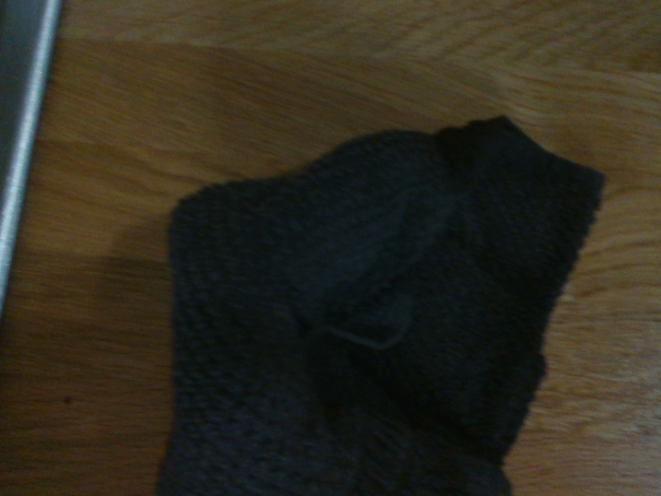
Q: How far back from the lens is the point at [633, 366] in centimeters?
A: about 25.6 cm
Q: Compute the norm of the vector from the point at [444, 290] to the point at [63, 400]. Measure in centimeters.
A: about 16.0 cm
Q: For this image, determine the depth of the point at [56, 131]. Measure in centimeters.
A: about 29.8 cm
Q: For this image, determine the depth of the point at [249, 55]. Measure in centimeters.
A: about 29.7 cm
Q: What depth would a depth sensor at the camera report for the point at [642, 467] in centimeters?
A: about 24.9 cm
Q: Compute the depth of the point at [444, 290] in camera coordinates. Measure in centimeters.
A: about 24.4 cm
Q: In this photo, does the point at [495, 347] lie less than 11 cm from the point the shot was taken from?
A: no
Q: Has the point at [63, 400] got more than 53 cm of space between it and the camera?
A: no
